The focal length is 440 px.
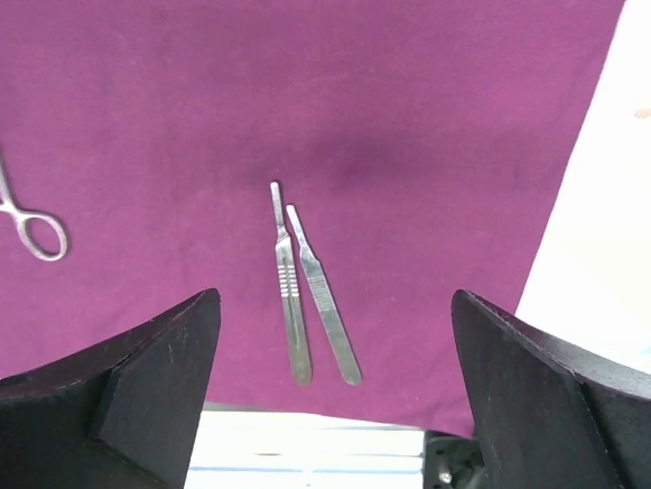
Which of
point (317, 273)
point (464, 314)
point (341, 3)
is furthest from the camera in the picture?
point (317, 273)

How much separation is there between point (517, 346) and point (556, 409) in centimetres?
1.9

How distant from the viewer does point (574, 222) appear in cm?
20.7

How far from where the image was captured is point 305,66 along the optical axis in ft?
0.595

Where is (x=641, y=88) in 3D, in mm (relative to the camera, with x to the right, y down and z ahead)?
(129, -64, 174)

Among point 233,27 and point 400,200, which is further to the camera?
point 400,200

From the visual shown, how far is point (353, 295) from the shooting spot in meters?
0.239

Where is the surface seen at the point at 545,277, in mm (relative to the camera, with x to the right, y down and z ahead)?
(114, 17, 224)

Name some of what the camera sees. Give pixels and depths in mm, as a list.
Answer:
- purple cloth [364, 84]: 183 mm

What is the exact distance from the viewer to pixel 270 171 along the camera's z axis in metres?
0.206

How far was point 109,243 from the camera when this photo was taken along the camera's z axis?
0.773 feet

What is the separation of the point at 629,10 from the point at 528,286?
12.9cm

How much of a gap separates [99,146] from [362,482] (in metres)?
0.287

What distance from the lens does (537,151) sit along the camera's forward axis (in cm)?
19.1

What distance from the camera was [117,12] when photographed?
17.7 cm

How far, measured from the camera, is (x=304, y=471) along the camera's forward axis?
1.070ft

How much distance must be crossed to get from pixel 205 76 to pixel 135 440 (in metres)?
0.148
